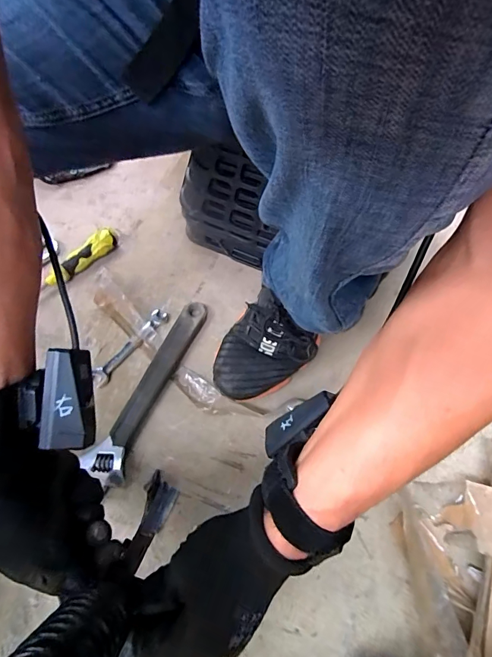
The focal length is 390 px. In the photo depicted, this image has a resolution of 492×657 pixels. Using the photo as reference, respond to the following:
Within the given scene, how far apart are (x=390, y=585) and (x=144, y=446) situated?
0.304 metres

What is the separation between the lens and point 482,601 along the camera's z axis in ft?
1.226

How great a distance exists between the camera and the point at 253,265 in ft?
1.927

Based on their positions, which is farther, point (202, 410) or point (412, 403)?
point (202, 410)

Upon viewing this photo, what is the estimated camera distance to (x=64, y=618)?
0.230 meters

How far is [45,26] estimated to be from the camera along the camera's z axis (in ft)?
1.044

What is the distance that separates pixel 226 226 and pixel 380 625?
1.614ft

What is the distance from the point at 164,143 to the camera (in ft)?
1.352

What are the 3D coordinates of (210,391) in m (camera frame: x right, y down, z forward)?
(-0.045, 0.078, 0.480)

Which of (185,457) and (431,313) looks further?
(185,457)

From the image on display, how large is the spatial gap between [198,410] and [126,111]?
0.330 meters

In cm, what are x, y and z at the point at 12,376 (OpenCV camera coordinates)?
(-15.5, 3.2, 25.8)

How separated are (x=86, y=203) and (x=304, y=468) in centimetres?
57.3

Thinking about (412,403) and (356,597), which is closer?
(412,403)

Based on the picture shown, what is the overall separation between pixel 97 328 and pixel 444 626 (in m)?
0.509

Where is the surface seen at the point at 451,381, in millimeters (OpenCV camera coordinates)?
(101, 26, 191)

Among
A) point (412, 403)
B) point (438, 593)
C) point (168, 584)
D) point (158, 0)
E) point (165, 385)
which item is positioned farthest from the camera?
point (165, 385)

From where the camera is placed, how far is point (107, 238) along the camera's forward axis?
577 mm

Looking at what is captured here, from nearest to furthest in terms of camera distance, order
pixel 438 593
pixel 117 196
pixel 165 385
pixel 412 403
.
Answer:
pixel 412 403 < pixel 438 593 < pixel 165 385 < pixel 117 196

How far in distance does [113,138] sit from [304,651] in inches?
20.97

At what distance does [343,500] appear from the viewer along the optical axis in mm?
222

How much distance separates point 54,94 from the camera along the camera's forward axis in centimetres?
32.8

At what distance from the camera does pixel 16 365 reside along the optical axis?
258 mm
